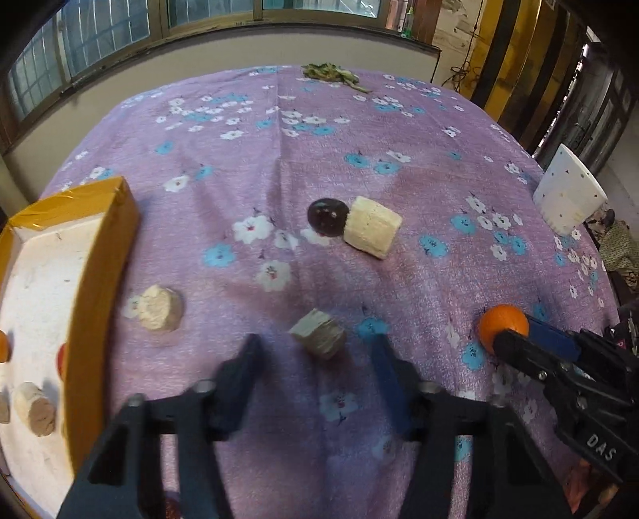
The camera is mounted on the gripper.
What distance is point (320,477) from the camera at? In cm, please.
9.3 cm
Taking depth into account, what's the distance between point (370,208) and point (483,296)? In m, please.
0.108 m
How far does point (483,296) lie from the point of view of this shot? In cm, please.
15.1 cm
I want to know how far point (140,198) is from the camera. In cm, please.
17.6 cm
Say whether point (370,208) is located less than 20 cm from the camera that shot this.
yes
